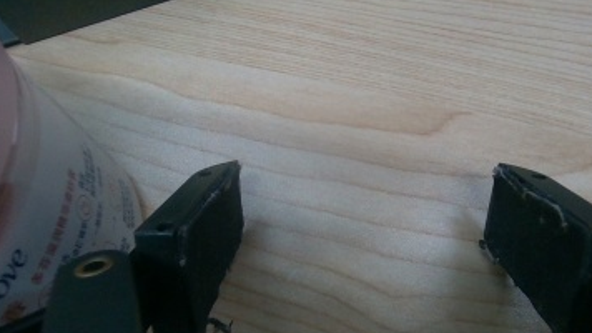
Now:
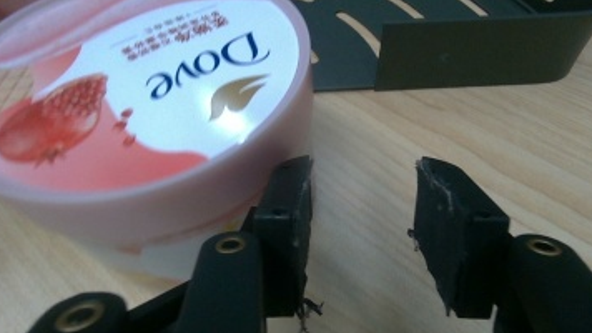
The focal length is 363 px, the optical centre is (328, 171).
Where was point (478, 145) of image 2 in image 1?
[161, 73]
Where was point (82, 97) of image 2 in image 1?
out of view
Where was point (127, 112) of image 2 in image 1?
out of view
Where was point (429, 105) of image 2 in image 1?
[101, 42]
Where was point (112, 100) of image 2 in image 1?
out of view
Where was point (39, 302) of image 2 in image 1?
out of view
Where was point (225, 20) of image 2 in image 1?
out of view
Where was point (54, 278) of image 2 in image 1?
out of view
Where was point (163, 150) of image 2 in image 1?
out of view
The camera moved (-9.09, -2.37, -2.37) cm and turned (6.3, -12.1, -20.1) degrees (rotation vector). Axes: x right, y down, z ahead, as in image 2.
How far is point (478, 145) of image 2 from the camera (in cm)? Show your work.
In image 1: (161, 73)
Lens distortion: small
Corrected for the turn = (161, 73) rotated by (-6.3, 12.1, 20.1) degrees = (281, 85)
Disparity in x = 281 - 478 = -197 px
Pixels from centre = 281 - 328 = -47 px
Depth = (focal length × move right - pixels from centre × move ahead) / disparity = (363 × (-9.09) - (-47) × (-2.37)) / (-197) = (-3299.67 - 111.39) / (-197) = -3411.06 / (-197) = 17.3 cm
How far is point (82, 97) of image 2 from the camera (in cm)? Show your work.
In image 1: out of view, so can't triangulate
Depth ≈ 9.4 cm
